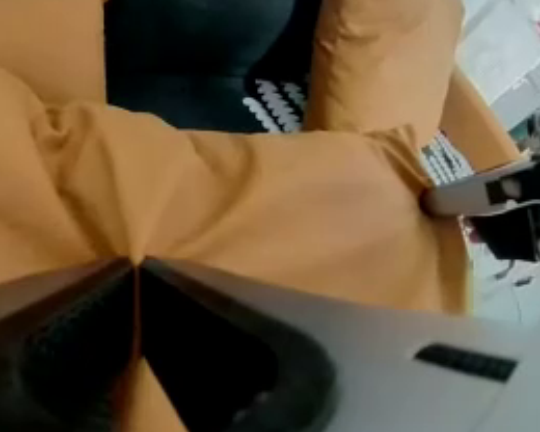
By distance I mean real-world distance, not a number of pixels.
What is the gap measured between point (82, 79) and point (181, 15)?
164 millimetres

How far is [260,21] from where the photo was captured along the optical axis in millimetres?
397

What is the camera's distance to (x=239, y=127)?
17.89 inches

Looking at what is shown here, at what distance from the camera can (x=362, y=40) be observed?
1.294 feet

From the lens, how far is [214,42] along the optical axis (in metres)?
0.379

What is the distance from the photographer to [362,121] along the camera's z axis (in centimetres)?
45.0

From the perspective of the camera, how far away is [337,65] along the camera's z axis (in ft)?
1.364

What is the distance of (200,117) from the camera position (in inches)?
16.19

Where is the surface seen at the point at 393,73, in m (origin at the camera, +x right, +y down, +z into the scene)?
(0.183, -0.182, 0.433)

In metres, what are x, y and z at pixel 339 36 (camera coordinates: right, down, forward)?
(0.108, -0.227, 0.397)

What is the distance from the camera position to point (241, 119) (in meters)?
0.465

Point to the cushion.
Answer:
(86,192)
